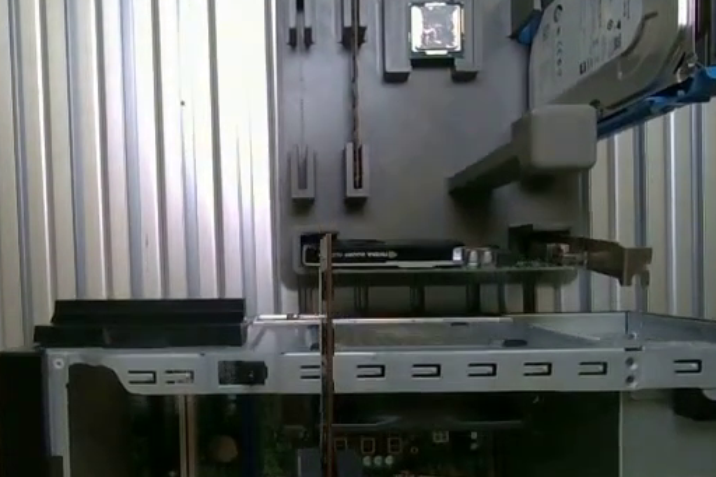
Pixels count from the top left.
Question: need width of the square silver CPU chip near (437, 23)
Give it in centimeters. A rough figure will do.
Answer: 3 cm

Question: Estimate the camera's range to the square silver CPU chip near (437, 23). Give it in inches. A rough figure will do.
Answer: 14 in

